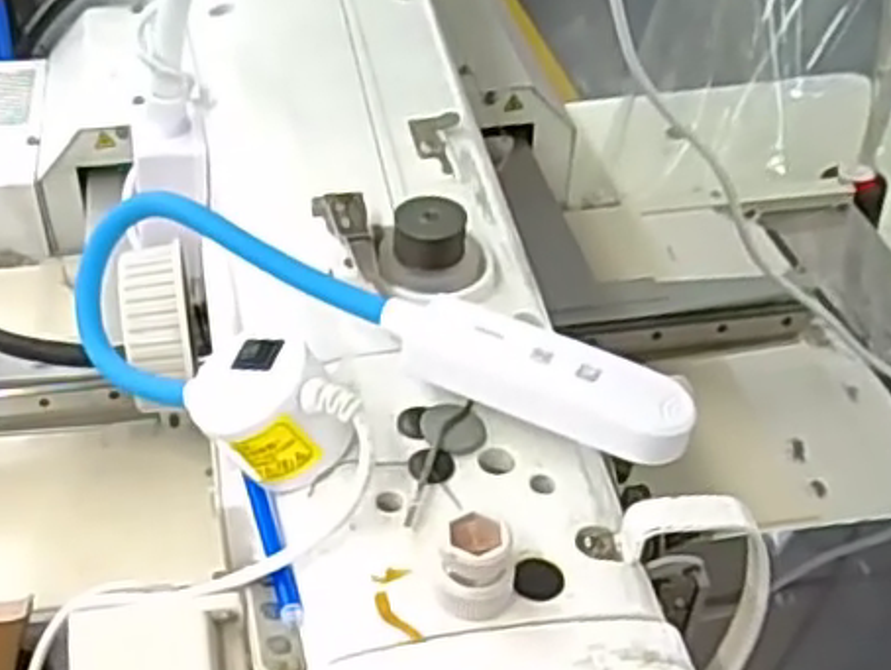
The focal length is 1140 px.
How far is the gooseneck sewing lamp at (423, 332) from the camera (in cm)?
31.4
